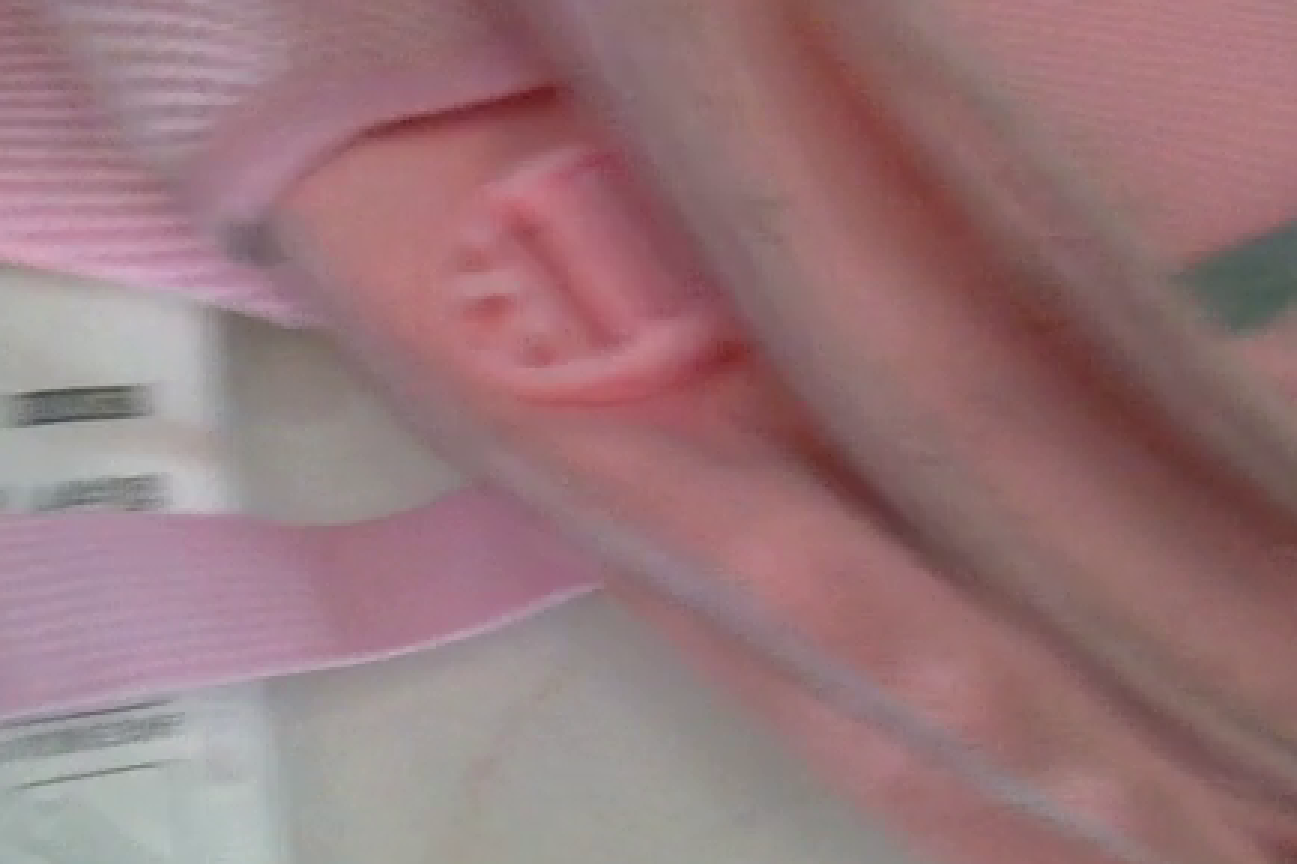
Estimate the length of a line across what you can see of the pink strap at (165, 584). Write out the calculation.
Actual size: about 2.6 cm
Edges: (154, 514), (182, 689)
Size in the image = sqrt((182 - 154)^2 + (689 - 514)^2) = 177 px
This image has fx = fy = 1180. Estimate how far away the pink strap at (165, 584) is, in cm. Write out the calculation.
Depth = focal length * actual size / size in the image = 1180 * 2.6 / 177 = 17.3 cm
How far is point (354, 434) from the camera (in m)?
0.18
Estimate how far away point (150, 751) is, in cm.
16.4
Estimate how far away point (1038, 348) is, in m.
0.14
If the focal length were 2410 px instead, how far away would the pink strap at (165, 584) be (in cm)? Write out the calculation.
Depth = focal length * actual size / size in the image = 2410 * 2.6 / 177 = 35.4 cm
